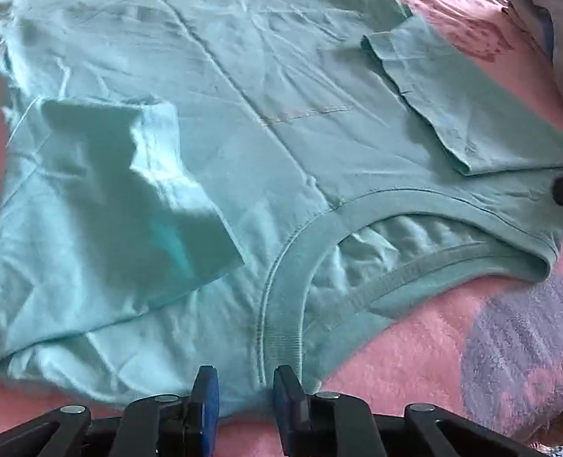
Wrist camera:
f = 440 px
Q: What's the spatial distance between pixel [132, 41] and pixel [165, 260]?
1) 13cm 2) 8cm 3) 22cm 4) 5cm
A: 3) 22cm
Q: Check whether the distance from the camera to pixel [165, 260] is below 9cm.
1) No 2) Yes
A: 1) No
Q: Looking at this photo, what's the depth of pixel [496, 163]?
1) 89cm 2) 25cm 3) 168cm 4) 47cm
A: 2) 25cm
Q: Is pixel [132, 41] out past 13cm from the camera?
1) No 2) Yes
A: 2) Yes
